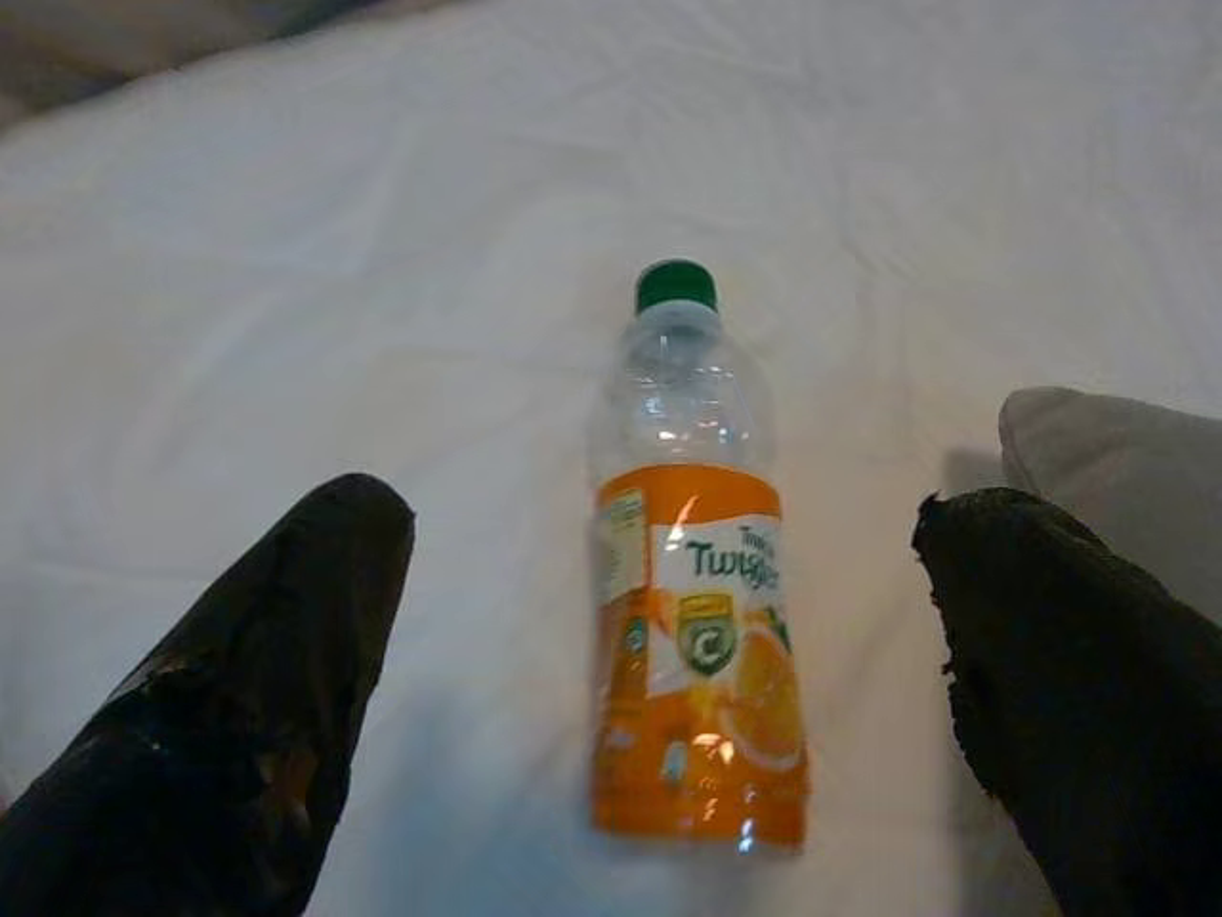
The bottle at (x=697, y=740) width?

52 mm

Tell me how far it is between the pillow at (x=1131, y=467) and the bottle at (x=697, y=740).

141 mm

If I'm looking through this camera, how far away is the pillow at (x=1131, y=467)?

212 mm

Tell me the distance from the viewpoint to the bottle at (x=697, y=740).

187 mm

